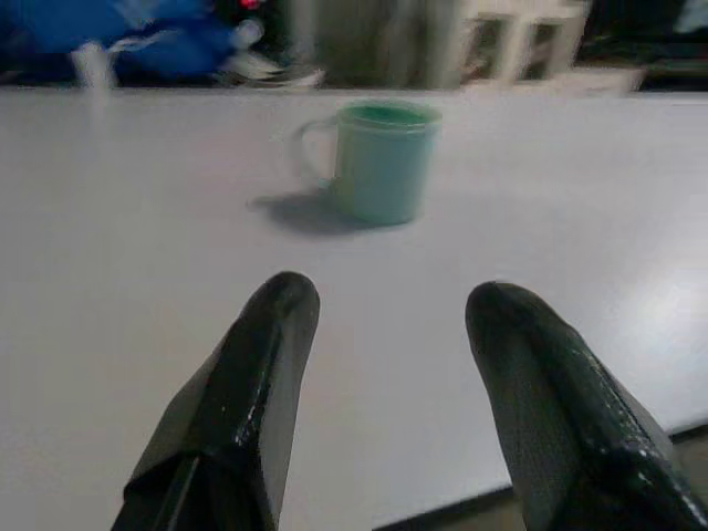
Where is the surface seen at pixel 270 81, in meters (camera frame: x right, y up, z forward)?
(-0.160, 0.339, 0.830)

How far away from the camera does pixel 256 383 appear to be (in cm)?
6.4

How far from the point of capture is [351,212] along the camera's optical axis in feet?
1.187

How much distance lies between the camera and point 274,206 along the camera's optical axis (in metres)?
0.364

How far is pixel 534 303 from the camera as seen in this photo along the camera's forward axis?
0.274 feet

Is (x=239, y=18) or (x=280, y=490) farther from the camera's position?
(x=239, y=18)

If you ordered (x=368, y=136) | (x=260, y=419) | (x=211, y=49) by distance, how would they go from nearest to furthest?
(x=260, y=419) < (x=368, y=136) < (x=211, y=49)

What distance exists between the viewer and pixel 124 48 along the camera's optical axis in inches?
25.69

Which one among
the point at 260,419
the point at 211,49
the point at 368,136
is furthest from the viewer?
the point at 211,49

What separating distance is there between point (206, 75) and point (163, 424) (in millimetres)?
838

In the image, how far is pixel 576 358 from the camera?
0.069m

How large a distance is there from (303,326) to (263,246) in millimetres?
230

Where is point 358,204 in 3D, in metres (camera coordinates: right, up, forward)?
(0.001, 0.047, 0.353)

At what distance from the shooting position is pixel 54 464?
0.553ft

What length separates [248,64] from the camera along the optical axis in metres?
0.835

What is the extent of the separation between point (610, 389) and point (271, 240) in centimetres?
27.7

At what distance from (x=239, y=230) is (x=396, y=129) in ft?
0.438

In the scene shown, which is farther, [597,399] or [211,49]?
[211,49]

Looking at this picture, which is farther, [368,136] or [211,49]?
[211,49]

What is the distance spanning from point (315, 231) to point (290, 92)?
505 mm

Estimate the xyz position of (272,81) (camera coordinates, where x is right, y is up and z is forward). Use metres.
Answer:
(-0.156, 0.339, 0.830)

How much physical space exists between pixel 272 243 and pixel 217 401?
26.0 centimetres

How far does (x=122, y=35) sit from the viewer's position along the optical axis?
0.648 metres
